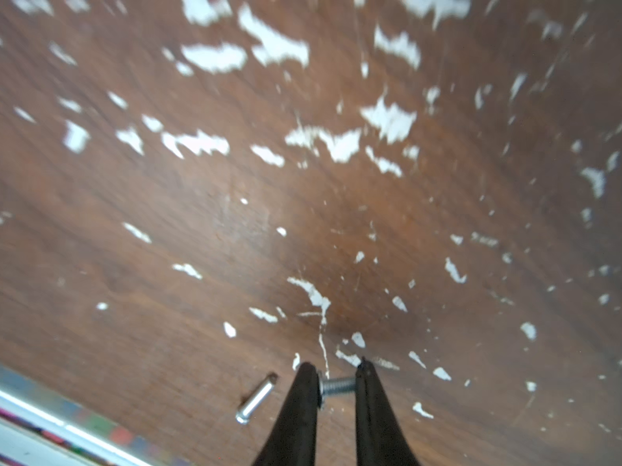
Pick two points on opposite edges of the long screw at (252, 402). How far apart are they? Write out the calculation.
Physical size ≈ 2.5 cm
Opposite edges: (238, 422), (274, 373)
Apparent size = √((274 - 238)² + (422 - 373)²) = 61 px
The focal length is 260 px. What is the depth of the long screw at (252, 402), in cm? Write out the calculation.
Distance = focal length · physical size / apparent size = 260 · 2.5 / 61 = 10.7 cm
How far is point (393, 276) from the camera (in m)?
0.100
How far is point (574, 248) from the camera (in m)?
0.095
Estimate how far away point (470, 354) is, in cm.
10.9
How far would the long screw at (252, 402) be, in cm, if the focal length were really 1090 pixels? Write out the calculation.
Distance = focal length · physical size / apparent size = 1090 · 2.5 / 61 = 44.7 cm
